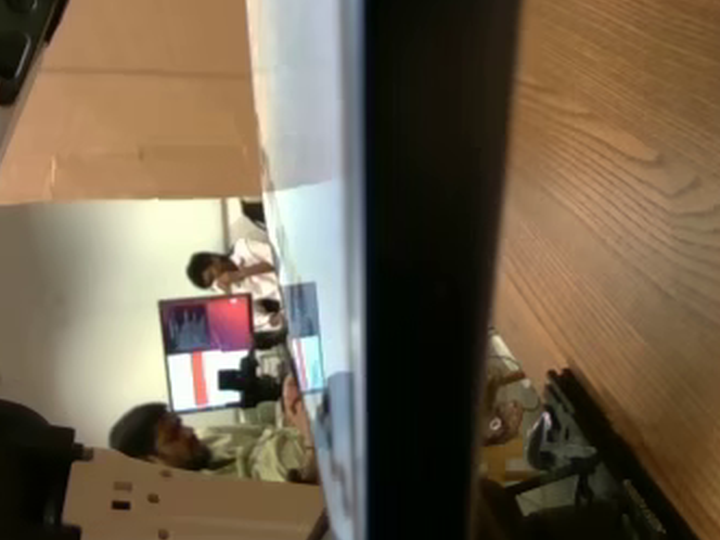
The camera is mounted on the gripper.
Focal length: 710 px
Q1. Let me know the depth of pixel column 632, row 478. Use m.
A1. 0.464 m

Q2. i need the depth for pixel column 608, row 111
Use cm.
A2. 48.2 cm

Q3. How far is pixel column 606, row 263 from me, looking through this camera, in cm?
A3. 50.2 cm

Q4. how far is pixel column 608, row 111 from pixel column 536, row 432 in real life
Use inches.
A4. 10.7 in

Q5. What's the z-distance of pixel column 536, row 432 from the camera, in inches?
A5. 23.1 in

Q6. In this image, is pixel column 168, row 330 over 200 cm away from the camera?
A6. Yes

